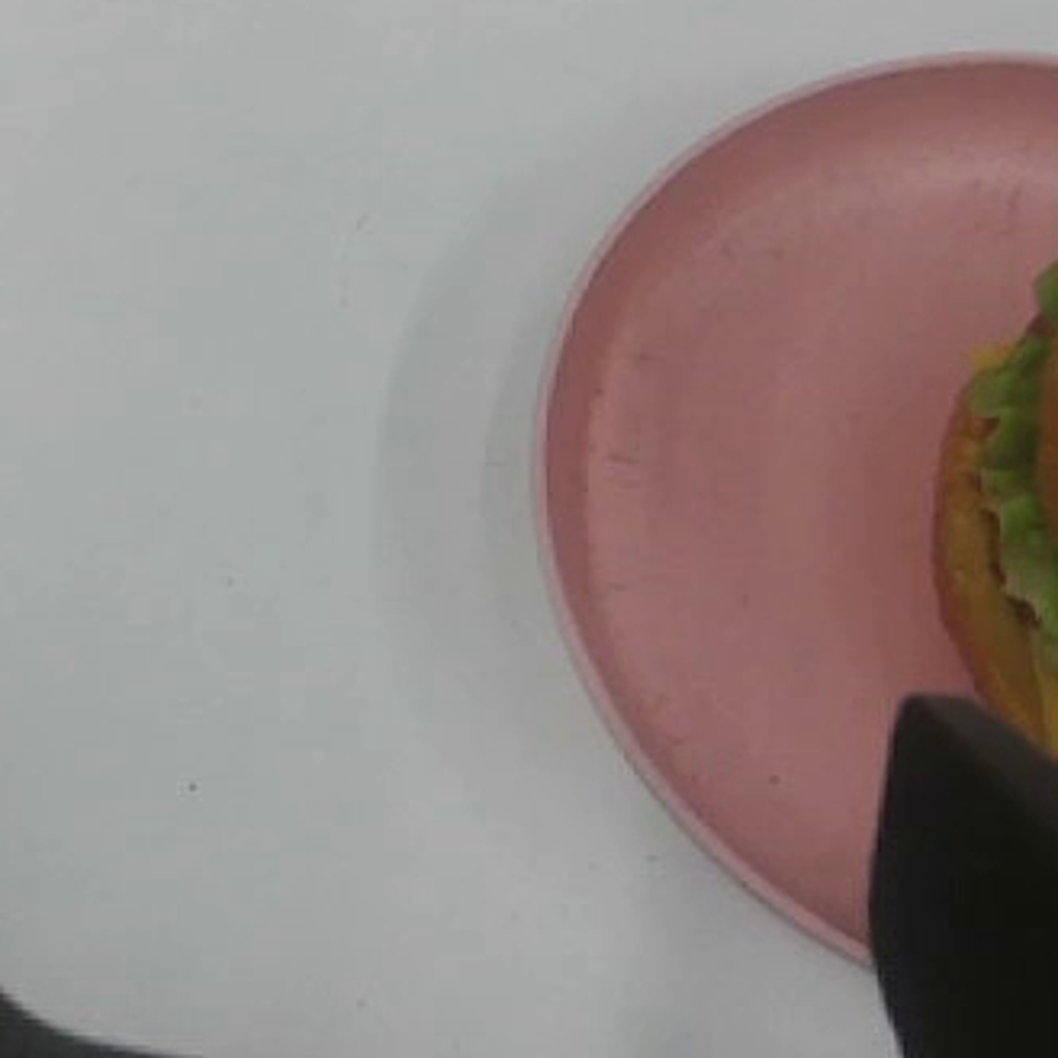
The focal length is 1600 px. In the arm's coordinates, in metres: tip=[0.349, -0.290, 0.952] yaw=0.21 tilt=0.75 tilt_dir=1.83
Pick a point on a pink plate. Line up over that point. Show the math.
Pink plate: at (757, 477)
Spot straight below the gripper: (453, 933)
Offset right in the picture ≈ 0.063 m
Offset up in the picture ≈ 0.088 m
Picture right, in the arm's axes = (cos(yaw), sin(yaw)) = (cos(0.21), sin(0.21)) = (0.978, 0.208)
Picture up, in the arm's axes = (-sin(yaw), cos(yaw)) = (-0.208, 0.978)
Move = offset right · picture right + offset up · picture up = 0.063 · (0.978, 0.208) + 0.088 · (-0.208, 0.978) = (0.043, 0.099) m
Target = tip + move = (0.349, -0.290) + (0.043, 0.099) = (0.392, -0.191) m
Length of the move = √(0.043² + 0.099²) = 0.108 m
Already lined up (within 0.02 m)? 0.108 ≥ 0.02, so no
